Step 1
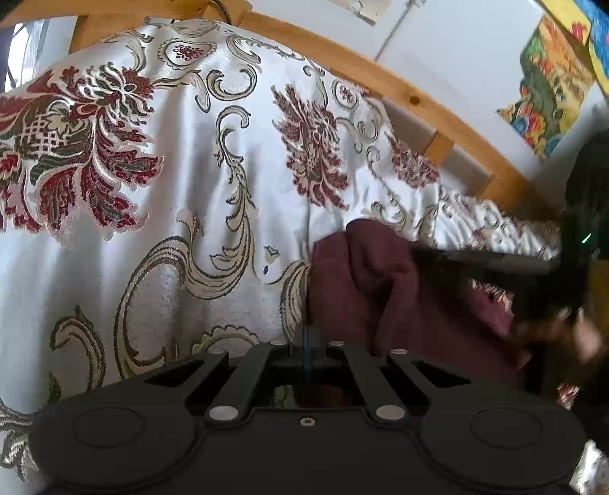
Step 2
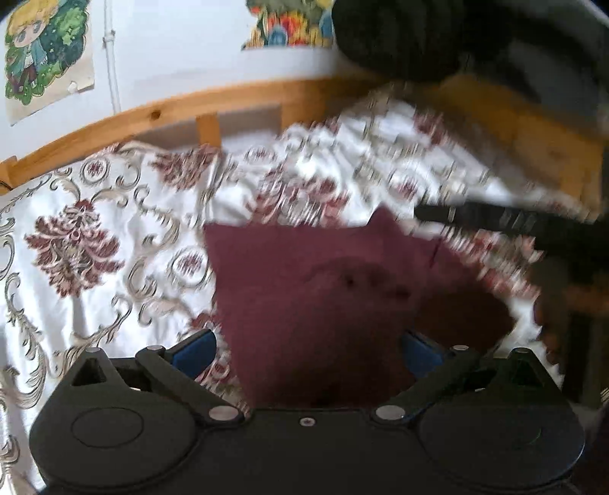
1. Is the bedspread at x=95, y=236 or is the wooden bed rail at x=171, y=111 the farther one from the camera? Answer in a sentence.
Seen from the camera, of the bedspread at x=95, y=236 and the wooden bed rail at x=171, y=111 the further one is the wooden bed rail.
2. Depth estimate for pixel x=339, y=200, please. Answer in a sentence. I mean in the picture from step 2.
The depth at pixel x=339, y=200 is 422mm.
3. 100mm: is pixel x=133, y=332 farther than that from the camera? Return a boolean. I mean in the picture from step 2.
true
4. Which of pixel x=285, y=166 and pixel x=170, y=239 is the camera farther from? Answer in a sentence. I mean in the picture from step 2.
When pixel x=285, y=166 and pixel x=170, y=239 are compared by camera distance, the farther is pixel x=285, y=166.
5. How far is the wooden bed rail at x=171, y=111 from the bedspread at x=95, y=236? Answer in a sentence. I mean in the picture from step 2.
The 3D distance between the wooden bed rail at x=171, y=111 and the bedspread at x=95, y=236 comes to 298mm.
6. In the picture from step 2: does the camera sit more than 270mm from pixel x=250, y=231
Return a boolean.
true
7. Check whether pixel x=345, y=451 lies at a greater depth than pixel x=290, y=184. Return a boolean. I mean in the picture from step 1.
false
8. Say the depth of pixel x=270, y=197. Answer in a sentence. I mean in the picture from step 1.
In camera coordinates, pixel x=270, y=197 has a depth of 233mm.
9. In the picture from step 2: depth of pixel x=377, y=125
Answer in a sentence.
The estimated depth of pixel x=377, y=125 from the camera is 494mm.
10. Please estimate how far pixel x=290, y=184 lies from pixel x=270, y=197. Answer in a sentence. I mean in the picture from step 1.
The estimated distance from pixel x=270, y=197 to pixel x=290, y=184 is 32mm.
